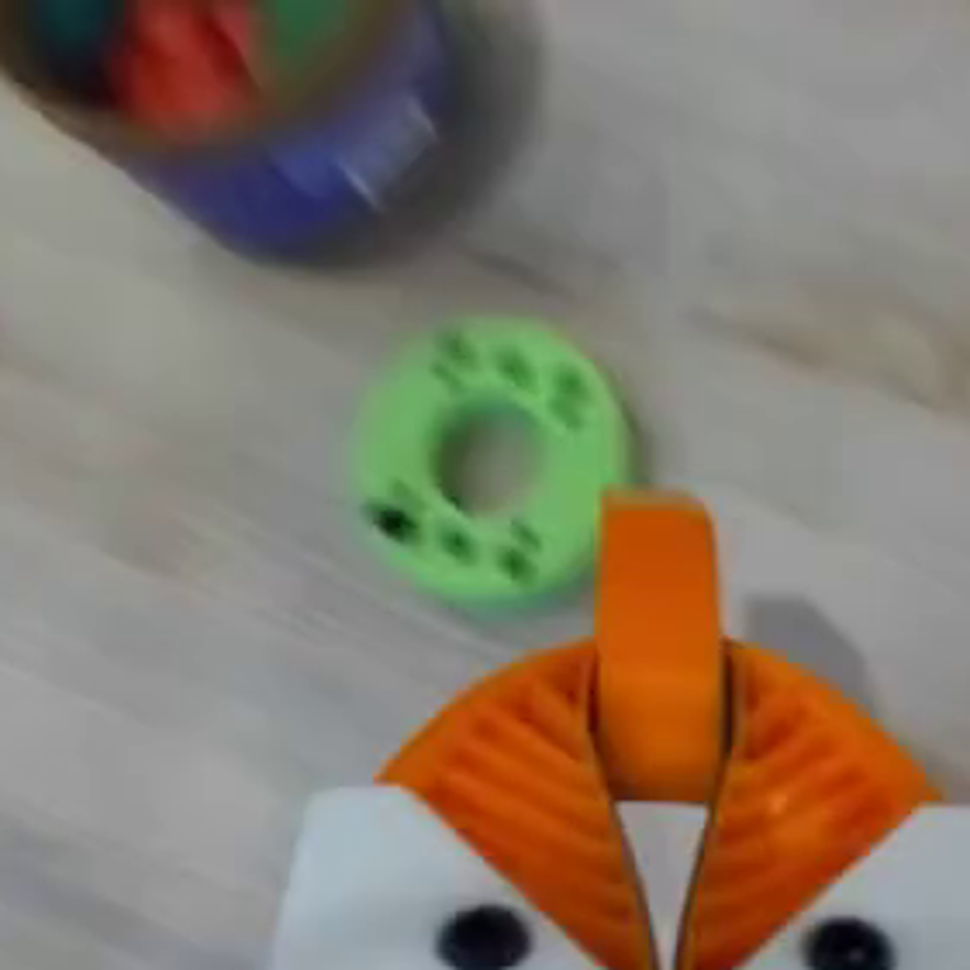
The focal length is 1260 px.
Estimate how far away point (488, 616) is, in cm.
40.7
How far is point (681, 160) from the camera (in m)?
0.42
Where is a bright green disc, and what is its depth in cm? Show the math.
Position in the image: (495, 367)
Endpoints: (430, 592), (546, 330)
Apparent size = √((546 − 430)² + (592 − 330)²) = 287 px
Real size ≈ 9.0 cm
Distance from the camera = focal length × real size ÷ apparent size = 1260 × 9.0 ÷ 287 = 39.5 cm
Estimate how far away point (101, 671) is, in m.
0.42
